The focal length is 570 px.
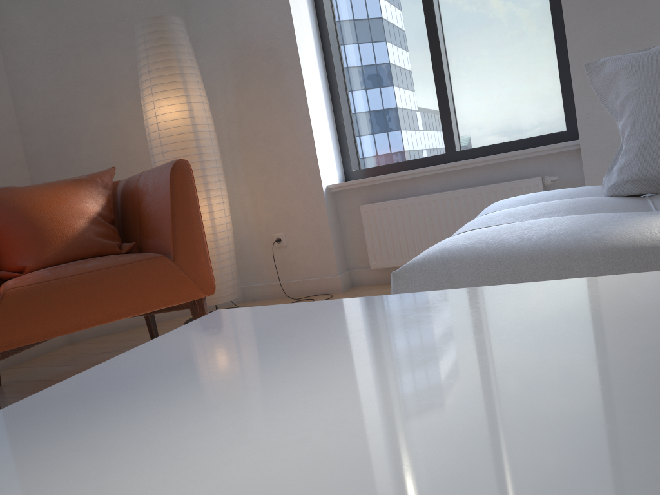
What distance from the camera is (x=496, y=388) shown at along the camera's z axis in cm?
36

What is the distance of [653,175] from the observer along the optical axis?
1.45 m

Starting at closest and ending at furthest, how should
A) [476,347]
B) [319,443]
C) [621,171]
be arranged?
[319,443] < [476,347] < [621,171]

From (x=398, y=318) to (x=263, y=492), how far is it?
12.4 inches

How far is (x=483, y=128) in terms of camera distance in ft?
10.5

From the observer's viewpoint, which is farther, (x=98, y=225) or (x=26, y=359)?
(x=26, y=359)

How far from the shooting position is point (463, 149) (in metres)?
3.25

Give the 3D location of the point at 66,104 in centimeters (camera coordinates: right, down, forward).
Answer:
(-142, -77, 308)

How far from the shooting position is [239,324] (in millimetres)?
685

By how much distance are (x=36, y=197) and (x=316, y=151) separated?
142 centimetres

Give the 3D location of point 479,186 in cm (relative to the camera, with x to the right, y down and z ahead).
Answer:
(74, -30, 284)

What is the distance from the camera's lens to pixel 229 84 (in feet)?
10.7

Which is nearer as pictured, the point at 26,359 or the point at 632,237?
the point at 632,237

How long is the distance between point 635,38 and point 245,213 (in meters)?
2.13

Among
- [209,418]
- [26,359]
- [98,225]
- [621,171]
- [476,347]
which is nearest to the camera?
[209,418]

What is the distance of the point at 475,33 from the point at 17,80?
245 centimetres

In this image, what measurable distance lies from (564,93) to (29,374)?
9.48 feet

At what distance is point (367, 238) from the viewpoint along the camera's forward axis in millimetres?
3122

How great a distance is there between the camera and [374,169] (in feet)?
11.0

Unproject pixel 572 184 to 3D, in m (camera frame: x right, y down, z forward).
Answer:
(1.18, -0.30, 2.77)

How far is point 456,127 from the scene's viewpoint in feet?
10.6

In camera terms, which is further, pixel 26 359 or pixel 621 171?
pixel 26 359

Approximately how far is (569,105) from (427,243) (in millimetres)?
994
